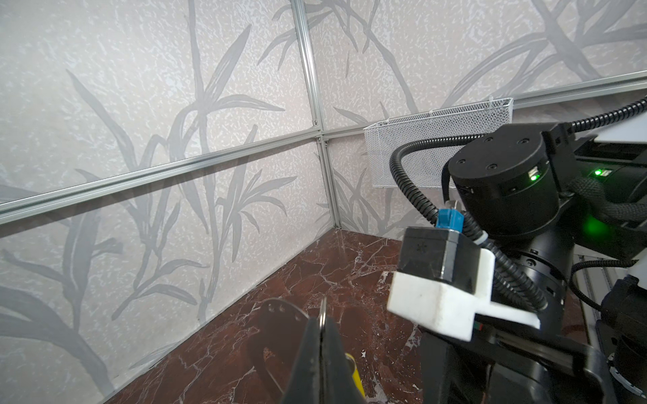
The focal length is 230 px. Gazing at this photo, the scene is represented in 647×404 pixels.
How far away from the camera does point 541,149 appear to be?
0.472ft

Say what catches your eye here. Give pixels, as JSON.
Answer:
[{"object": "wire basket", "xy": [431, 127]}]

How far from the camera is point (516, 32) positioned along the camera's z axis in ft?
1.638

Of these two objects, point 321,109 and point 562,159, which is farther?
point 321,109

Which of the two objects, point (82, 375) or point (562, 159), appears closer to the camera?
point (562, 159)

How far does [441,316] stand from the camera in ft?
0.323

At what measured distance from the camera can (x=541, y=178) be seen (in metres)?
0.146

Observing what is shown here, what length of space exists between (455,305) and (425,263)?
0.78 inches

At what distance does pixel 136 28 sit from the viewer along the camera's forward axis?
0.501m

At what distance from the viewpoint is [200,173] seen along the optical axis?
61.5cm

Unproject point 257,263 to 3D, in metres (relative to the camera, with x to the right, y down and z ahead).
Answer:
(-0.217, 0.195, 0.759)

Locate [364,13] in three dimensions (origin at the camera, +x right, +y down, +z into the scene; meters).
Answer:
(0.129, -0.532, 0.690)

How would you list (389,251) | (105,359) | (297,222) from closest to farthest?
(105,359)
(389,251)
(297,222)

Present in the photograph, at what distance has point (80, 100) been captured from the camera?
44.5cm

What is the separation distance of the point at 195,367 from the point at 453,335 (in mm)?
586

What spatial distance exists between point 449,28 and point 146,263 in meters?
0.917

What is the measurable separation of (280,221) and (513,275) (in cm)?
74.5

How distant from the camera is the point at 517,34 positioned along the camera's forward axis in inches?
19.67
